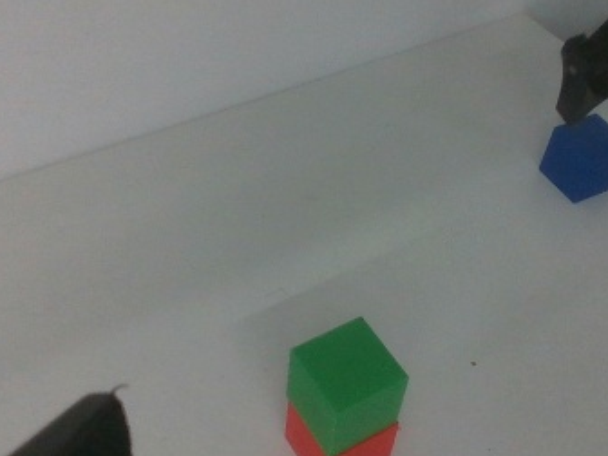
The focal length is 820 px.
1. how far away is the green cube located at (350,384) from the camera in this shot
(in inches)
I'd say 17.6in.
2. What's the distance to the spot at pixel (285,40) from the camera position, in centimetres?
Close to 74.8cm.
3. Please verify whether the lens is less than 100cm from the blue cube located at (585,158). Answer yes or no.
yes
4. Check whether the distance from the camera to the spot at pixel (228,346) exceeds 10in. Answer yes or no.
yes
